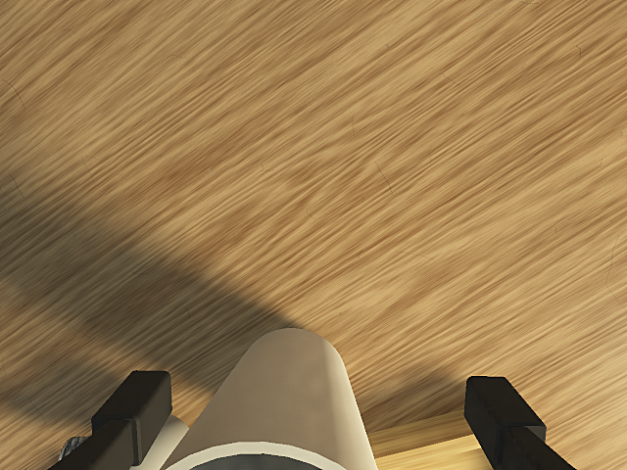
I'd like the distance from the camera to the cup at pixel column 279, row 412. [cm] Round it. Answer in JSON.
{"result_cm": 12}
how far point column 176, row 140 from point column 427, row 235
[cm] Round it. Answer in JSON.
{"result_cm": 11}
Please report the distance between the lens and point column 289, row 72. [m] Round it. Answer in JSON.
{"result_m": 0.18}
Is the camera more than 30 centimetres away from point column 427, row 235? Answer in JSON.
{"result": false}
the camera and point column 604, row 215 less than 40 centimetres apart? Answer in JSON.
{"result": true}
